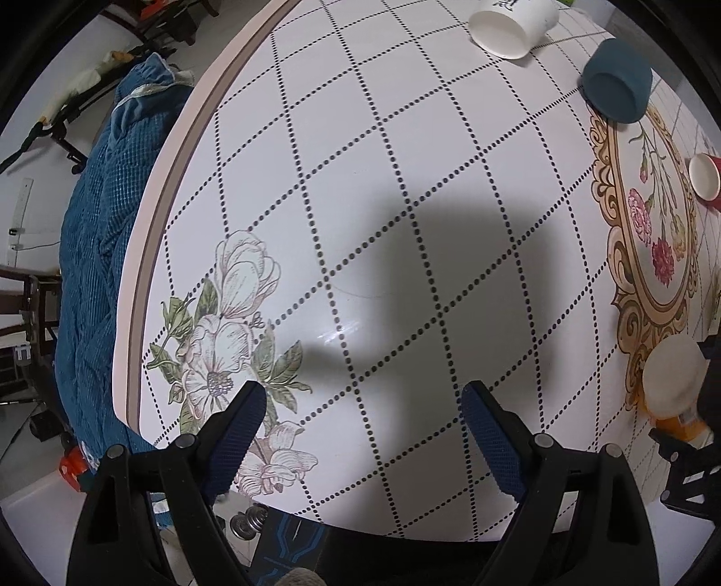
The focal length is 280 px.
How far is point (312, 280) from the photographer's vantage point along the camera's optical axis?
0.160 m

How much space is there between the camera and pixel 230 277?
16.4cm

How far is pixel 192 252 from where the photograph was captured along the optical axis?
0.546 feet

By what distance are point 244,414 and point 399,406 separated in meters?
0.097

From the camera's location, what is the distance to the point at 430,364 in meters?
0.156

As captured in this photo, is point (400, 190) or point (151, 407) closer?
point (400, 190)

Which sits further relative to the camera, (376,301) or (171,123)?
(171,123)

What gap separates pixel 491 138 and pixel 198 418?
292 mm

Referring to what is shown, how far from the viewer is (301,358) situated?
16.2 cm

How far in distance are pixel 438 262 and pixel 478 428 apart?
95mm

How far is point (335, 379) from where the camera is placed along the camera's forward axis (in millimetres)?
161

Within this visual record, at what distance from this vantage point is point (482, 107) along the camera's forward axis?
0.472 ft

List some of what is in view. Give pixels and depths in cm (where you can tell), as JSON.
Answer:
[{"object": "blue quilt", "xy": [104, 235]}, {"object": "teal cup", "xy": [618, 81]}, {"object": "red cup", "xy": [705, 176]}, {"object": "white cup", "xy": [511, 25]}, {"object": "table", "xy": [360, 189], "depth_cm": 15.5}]

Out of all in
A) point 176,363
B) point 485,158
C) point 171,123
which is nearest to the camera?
point 485,158

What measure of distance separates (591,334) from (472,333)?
0.099 meters

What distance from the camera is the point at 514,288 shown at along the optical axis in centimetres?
15.0

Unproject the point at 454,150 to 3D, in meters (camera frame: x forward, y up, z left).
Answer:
(0.148, 0.099, -0.059)

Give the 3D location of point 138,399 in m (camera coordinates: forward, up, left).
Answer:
(0.177, -0.083, 0.201)
